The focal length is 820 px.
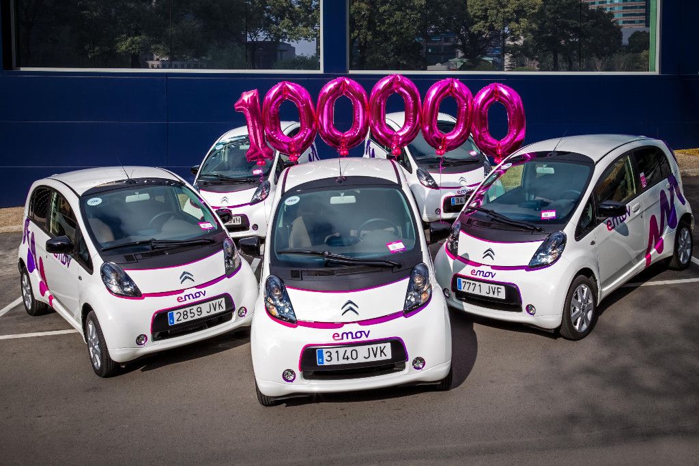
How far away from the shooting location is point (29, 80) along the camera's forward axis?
1634cm

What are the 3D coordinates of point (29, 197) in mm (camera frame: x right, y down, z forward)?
(-3645, -404, 9305)

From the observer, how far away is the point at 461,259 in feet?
26.3

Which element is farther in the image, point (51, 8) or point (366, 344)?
point (51, 8)

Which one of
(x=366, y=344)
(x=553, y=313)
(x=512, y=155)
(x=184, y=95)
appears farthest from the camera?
(x=184, y=95)

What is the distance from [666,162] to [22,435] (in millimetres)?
7323

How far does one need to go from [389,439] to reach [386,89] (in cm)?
623

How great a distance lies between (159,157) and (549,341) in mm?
11057

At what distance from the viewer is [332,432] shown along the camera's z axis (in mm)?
5895

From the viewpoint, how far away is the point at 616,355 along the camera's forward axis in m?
7.20

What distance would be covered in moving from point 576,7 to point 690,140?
379cm

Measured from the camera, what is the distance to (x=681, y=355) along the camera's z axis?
281 inches

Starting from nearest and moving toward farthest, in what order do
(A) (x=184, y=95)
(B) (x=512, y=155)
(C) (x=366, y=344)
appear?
1. (C) (x=366, y=344)
2. (B) (x=512, y=155)
3. (A) (x=184, y=95)

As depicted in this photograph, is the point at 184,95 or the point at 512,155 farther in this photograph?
the point at 184,95

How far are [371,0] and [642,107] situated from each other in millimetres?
6142

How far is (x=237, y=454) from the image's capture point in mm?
5629

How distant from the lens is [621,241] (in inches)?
326

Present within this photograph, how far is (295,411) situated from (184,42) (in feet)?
39.7

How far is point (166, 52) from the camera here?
55.1 feet

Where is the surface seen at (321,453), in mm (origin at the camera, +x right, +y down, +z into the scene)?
(-188, 1502, 5574)

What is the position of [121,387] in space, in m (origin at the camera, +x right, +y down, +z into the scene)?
(-1.96, 1.33, 7.04)

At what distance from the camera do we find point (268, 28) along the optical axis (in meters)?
17.0
